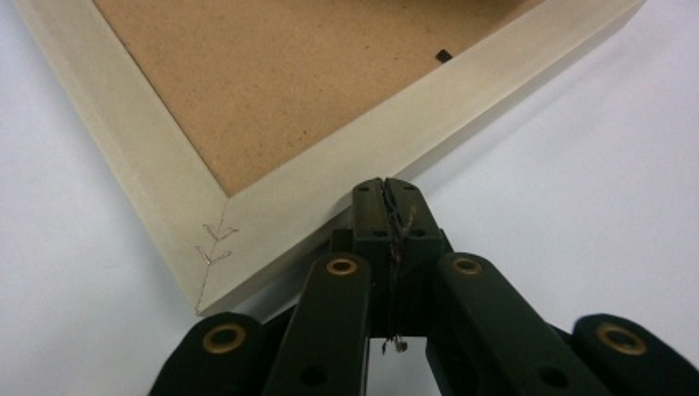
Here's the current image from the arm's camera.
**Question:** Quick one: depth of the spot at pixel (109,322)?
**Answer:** 107 millimetres.

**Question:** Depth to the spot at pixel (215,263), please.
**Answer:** 91 millimetres.

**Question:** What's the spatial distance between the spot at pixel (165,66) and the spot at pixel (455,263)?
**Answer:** 149 millimetres.

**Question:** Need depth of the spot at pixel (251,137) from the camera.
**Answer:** 137 millimetres.

